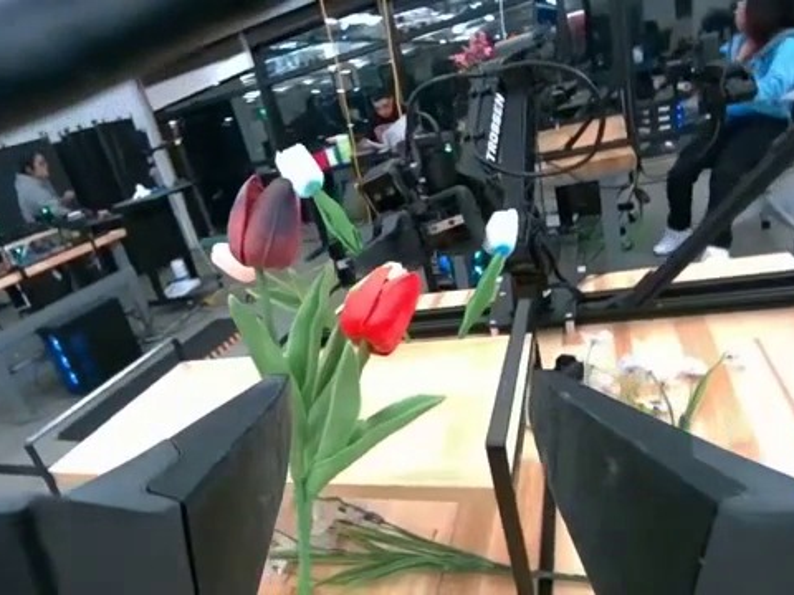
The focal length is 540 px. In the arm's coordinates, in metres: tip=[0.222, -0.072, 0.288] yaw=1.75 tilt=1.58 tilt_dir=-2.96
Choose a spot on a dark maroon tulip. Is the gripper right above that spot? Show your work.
Dark maroon tulip: at (265, 228)
Going straight down, the gripper lands: below the image
Error right in the image ≈ -0.059 m
Error up in the image ≈ 0.158 m
Image right, in the arm's axes = (cos(yaw), sin(yaw)) = (cos(1.75), sin(1.75)) = (-0.178, 0.984)
Image up, in the arm's axes = (-sin(yaw), cos(yaw)) = (-0.984, -0.178)
Move = error right · image right + error up · image up = -0.059 · (-0.178, 0.984) + 0.158 · (-0.984, -0.178) = (-0.145, -0.086) m
Target = tip + move = (0.222, -0.072) + (-0.145, -0.086) = (0.077, -0.158) m
Distance to move = √((-0.145)² + (-0.086)²) = 0.169 m
Lined up (within 0.02 m)? 0.169 ≥ 0.02, so no
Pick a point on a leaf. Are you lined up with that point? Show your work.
Leaf: at (392, 418)
Going straight down, the gripper lands: below the image
Error right in the image ≈ -0.017 m
Error up in the image ≈ 0.142 m
Image right, in the arm's axes = (cos(yaw), sin(yaw)) = (cos(1.75), sin(1.75)) = (-0.178, 0.984)
Image up, in the arm's axes = (-sin(yaw), cos(yaw)) = (-0.984, -0.178)
Move = error right · image right + error up · image up = -0.017 · (-0.178, 0.984) + 0.142 · (-0.984, -0.178) = (-0.137, -0.042) m
Target = tip + move = (0.222, -0.072) + (-0.137, -0.042) = (0.085, -0.114) m
Distance to move = √((-0.137)² + (-0.042)²) = 0.143 m
Lined up (within 0.02 m)? 0.143 ≥ 0.02, so no
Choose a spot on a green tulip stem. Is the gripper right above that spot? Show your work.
Green tulip stem: at (260, 275)
Going straight down, the gripper lands: below the image
Error right in the image ≈ -0.066 m
Error up in the image ≈ 0.155 m
Image right, in the arm's axes = (cos(yaw), sin(yaw)) = (cos(1.75), sin(1.75)) = (-0.178, 0.984)
Image up, in the arm's axes = (-sin(yaw), cos(yaw)) = (-0.984, -0.178)
Move = error right · image right + error up · image up = -0.066 · (-0.178, 0.984) + 0.155 · (-0.984, -0.178) = (-0.141, -0.093) m
Target = tip + move = (0.222, -0.072) + (-0.141, -0.093) = (0.081, -0.165) m
Distance to move = √((-0.141)² + (-0.093)²) = 0.169 m
Lined up (within 0.02 m)? 0.169 ≥ 0.02, so no
